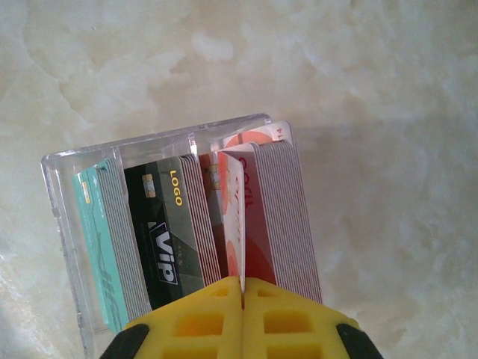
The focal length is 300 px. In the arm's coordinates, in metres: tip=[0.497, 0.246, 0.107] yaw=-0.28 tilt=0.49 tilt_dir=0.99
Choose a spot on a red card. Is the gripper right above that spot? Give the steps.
Red card: pixel (260, 224)
Spot straight below the gripper: (229, 268)
Error right in the picture ≈ 0.010 m
Error up in the picture ≈ 0.020 m
Picture right, in the arm's axes = (cos(yaw), sin(yaw)) = (cos(-0.28), sin(-0.28)) = (0.961, -0.276)
Picture up, in the arm's axes = (-sin(yaw), cos(yaw)) = (0.276, 0.961)
Move = error right × picture right + error up × picture up = 0.010 × (0.961, -0.276) + 0.020 × (0.276, 0.961) = (0.015, 0.016) m
New position = tip + move = (0.497, 0.246) + (0.015, 0.016) = (0.512, 0.262) m
Length of the move = √(0.015² + 0.016²) = 0.022 m
Lined up (within 0.02 m)? 0.022 ≥ 0.02, so no
